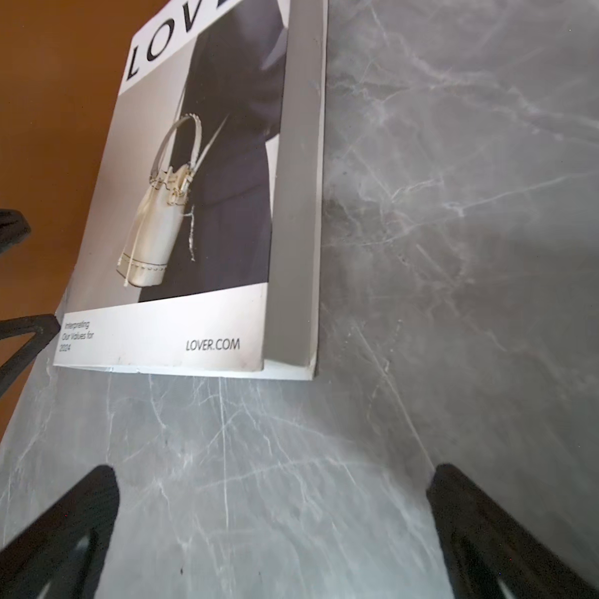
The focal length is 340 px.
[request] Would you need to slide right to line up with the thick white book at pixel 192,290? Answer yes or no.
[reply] no
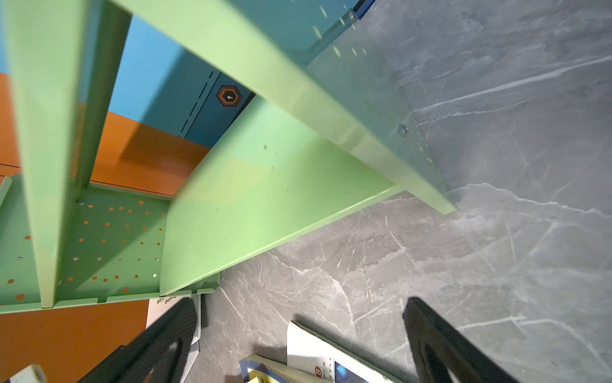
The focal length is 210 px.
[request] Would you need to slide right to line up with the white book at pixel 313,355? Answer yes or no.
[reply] yes
